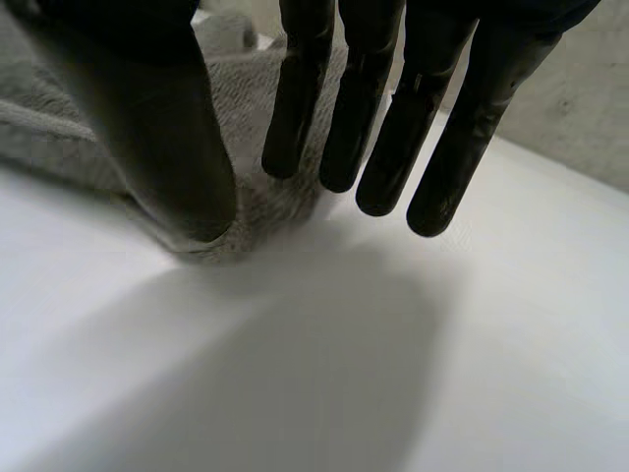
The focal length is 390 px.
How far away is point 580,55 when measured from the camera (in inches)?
20.93

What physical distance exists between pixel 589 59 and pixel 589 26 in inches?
1.67

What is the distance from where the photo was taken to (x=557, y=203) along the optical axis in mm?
427

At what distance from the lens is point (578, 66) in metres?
0.536

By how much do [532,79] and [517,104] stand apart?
0.039 m

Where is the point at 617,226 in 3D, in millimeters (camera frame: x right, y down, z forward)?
(334, -7, 417)

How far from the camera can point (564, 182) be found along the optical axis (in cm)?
49.4

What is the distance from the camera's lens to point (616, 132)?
1.746 ft

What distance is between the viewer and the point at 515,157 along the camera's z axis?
0.531 meters

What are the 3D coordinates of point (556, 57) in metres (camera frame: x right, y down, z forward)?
(0.351, -0.250, 0.547)

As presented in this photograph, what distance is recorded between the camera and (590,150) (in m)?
0.554

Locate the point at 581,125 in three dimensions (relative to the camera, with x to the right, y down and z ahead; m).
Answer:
(0.389, -0.155, 0.552)

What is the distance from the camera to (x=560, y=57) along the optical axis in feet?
1.785

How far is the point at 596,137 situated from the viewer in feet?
1.792
